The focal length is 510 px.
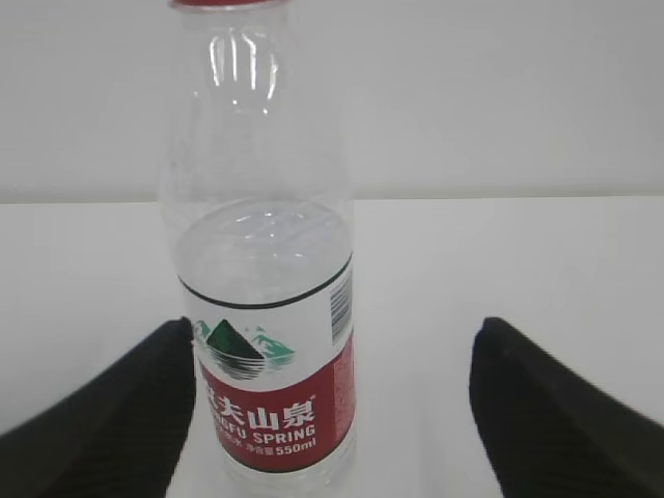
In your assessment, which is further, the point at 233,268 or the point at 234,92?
the point at 234,92

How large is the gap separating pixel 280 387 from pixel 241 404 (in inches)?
0.70

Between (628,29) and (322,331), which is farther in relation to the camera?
(628,29)

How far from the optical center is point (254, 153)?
439mm

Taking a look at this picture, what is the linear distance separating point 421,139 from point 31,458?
1.293ft

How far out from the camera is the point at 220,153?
0.440 metres

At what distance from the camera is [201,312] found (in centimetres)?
16.6

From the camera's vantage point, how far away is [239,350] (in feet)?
0.549

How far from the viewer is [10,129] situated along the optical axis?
0.430 m

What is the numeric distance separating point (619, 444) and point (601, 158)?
42.2cm

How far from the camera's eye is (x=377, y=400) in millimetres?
274

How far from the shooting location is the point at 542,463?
3.26 inches

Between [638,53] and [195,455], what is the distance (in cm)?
40.4

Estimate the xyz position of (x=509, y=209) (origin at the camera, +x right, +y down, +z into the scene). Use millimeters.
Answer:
(148, -18, 430)

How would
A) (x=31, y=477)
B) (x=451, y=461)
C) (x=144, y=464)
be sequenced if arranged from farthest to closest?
(x=451, y=461) → (x=144, y=464) → (x=31, y=477)

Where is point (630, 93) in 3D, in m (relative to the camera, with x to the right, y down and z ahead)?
(0.231, -0.107, 0.402)

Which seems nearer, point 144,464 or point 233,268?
point 144,464

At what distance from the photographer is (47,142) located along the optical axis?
0.438 metres

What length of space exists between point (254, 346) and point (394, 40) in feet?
0.949

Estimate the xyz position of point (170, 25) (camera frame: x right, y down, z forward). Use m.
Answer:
(-0.121, -0.151, 0.378)

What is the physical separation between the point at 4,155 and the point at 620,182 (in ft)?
1.763

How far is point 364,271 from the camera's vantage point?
1.205ft

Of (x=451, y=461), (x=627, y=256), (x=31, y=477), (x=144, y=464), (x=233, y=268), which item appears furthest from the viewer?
(x=627, y=256)
